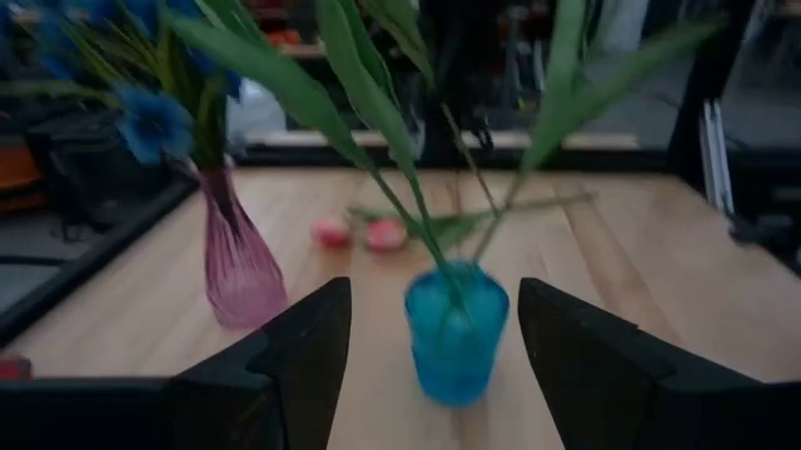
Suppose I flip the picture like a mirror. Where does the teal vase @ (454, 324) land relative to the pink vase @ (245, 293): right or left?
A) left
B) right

A)

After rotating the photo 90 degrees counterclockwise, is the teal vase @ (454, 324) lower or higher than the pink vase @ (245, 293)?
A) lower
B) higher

B)

